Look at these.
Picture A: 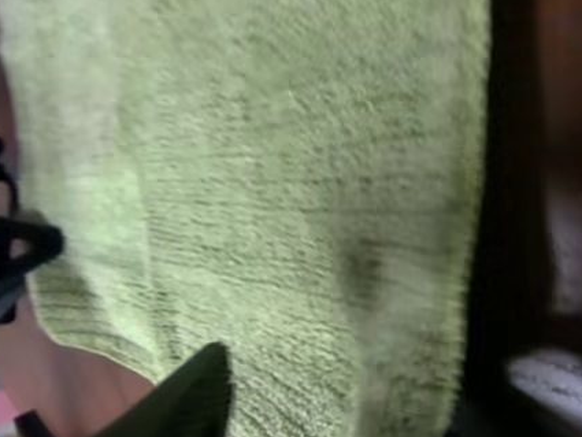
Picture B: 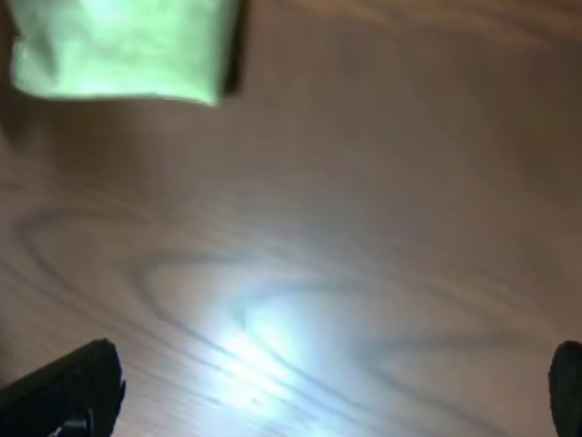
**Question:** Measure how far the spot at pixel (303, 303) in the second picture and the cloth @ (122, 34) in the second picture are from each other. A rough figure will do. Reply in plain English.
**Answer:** About 22 cm, straight-line.

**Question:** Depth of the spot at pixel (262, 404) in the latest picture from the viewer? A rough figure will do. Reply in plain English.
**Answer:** Depth: 32 cm.

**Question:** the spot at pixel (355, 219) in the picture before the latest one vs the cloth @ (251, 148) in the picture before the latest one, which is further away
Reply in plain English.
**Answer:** Probably the cloth @ (251, 148) in the picture before the latest one.

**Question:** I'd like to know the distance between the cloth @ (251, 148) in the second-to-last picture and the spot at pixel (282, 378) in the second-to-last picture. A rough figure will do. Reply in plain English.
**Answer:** That's roughly 6 cm.

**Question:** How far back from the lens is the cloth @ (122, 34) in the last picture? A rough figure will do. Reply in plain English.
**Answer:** The depth is 31 cm.

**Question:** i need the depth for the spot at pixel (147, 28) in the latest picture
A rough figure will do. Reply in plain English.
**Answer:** I'd estimate 31 cm.

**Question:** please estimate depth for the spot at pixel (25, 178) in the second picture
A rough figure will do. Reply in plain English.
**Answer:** 39 cm from the camera.

